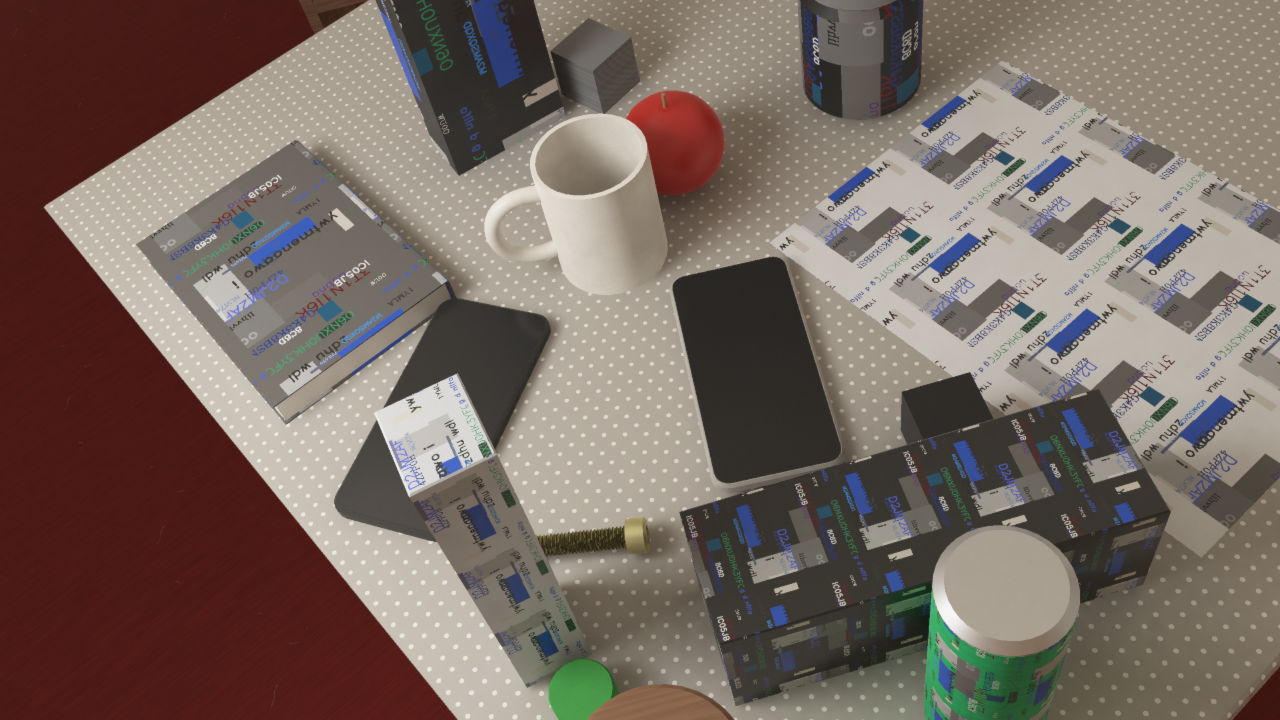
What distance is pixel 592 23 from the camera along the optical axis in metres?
0.837

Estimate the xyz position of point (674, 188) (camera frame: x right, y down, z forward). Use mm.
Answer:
(21, -105, 758)

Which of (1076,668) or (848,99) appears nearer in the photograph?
(1076,668)

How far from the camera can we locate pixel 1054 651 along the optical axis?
453mm

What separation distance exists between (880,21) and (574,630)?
15.60 inches

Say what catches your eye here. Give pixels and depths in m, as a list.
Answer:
- cylinder (580,689): 0.581 m
- book (295,278): 0.768 m

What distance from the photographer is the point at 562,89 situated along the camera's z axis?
0.852 meters

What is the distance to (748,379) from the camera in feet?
2.243

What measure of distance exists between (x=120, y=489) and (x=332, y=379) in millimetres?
1011

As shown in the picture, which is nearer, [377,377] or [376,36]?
[377,377]

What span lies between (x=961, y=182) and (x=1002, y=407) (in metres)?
0.164

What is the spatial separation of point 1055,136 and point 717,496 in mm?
320

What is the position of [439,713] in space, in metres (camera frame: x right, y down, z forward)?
(-0.219, 0.386, 1.355)

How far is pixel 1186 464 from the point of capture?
2.039 feet

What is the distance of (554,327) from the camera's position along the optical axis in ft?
2.420

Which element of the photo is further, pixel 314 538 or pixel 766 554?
pixel 314 538

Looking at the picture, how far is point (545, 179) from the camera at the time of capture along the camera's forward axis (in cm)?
72.4

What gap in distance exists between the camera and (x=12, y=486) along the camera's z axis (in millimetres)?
1634
